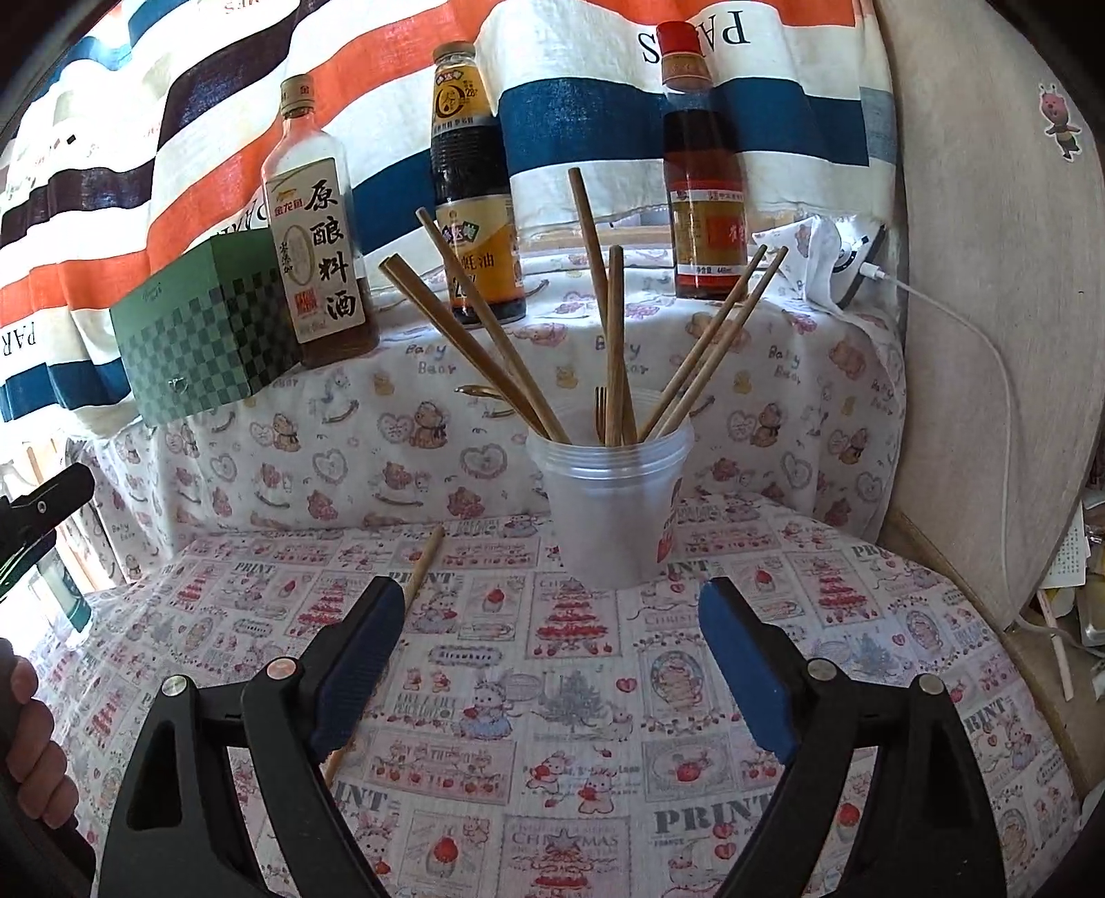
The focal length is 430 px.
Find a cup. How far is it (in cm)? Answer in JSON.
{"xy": [612, 500], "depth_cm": 22.0}
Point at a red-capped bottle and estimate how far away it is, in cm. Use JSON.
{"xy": [704, 179], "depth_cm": 24.9}
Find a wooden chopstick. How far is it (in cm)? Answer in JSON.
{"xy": [435, 541], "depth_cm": 31.6}
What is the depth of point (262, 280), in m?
0.264
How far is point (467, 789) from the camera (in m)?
0.148
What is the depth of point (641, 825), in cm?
12.6
